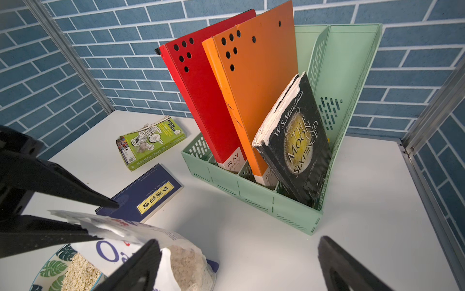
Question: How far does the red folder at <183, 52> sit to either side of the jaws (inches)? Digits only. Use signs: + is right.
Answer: -3.3

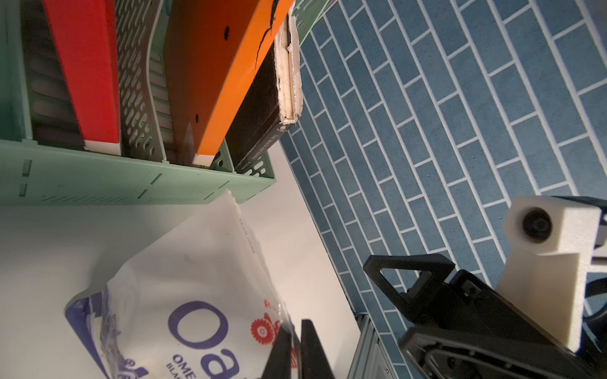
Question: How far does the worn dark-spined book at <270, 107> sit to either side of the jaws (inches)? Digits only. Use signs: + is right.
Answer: -0.9

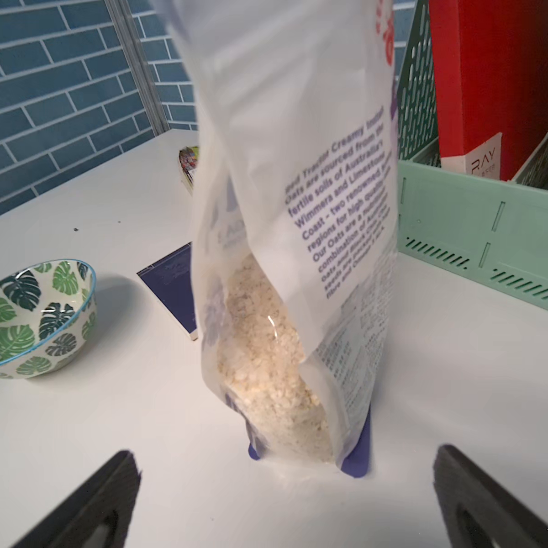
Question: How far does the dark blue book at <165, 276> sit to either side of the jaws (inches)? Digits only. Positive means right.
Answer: -5.2

